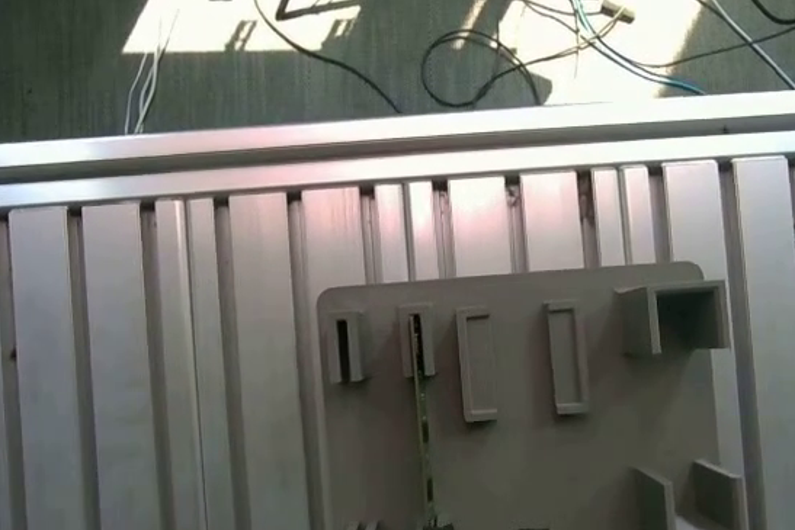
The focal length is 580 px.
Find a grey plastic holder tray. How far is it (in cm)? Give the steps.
Position in the image: (571, 401)
Opposite edges: (324, 485), (717, 456)
Size in the image = √((717 − 324)² + (485 − 456)²) = 394 px
Real size ≈ 20.8 cm
Depth = focal length × real size ÷ size in the image = 580 × 20.8 ÷ 394 = 30.6 cm
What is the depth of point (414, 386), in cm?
28.4
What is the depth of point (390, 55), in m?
1.162
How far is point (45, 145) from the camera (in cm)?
30.9
